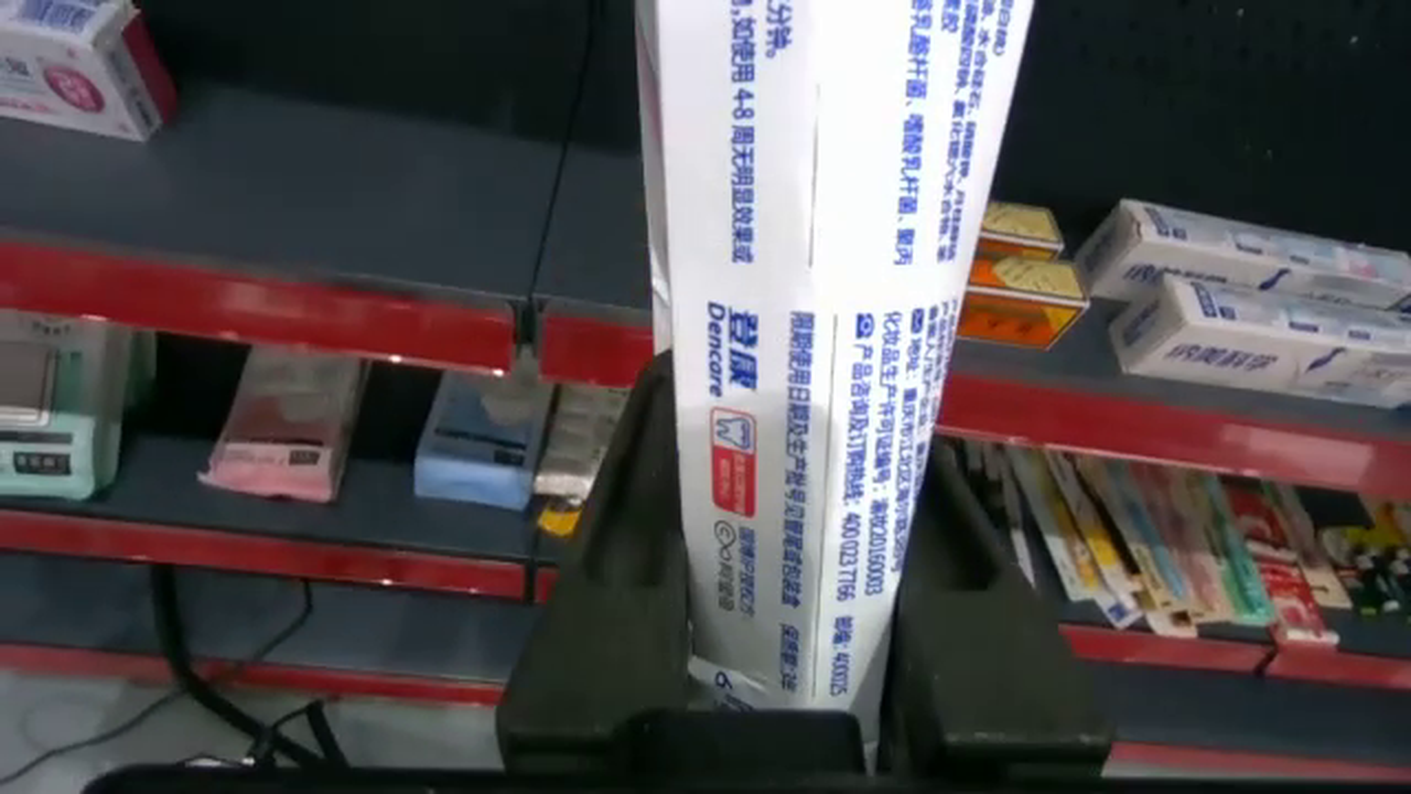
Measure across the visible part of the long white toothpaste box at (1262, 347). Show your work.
Actual size ~ 6.0 cm
Opposite edges: (1257, 388), (1270, 294)
Size in the image = sqrt((1270 - 1257)**2 + (388 - 294)**2) = 95 px
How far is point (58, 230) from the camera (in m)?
0.380
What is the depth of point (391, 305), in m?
0.398
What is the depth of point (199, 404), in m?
0.775
